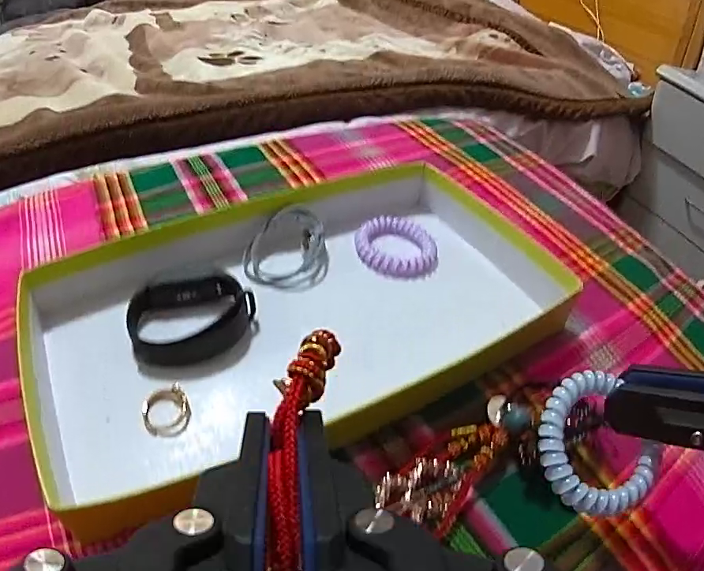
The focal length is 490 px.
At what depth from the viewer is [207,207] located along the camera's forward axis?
13.14 inches

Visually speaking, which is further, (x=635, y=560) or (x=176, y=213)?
(x=176, y=213)

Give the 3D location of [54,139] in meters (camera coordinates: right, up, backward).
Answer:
(-0.316, 0.163, -0.436)

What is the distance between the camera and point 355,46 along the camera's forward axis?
38.46 inches

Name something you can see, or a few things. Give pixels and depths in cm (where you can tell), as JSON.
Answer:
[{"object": "red braided bracelet", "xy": [289, 432]}, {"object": "yellow-green tray", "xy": [446, 382], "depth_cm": 21.7}]

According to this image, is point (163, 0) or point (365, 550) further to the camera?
point (163, 0)

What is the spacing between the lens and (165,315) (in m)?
0.248

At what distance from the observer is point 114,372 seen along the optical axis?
216 mm

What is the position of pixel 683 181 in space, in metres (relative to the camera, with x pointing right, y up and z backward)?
(0.704, 0.219, -0.829)

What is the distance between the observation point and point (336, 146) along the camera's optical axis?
0.419 metres

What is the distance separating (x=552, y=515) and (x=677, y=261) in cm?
95.6

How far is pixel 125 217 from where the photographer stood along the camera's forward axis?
317 mm

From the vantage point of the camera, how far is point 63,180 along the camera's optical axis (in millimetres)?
437

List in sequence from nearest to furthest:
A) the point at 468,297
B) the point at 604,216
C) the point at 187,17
the point at 468,297
the point at 604,216
the point at 187,17

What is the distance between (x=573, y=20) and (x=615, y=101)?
2.136ft

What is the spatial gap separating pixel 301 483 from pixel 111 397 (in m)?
0.154

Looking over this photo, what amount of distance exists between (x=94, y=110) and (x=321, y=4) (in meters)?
1.156

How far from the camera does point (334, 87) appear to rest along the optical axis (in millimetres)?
574
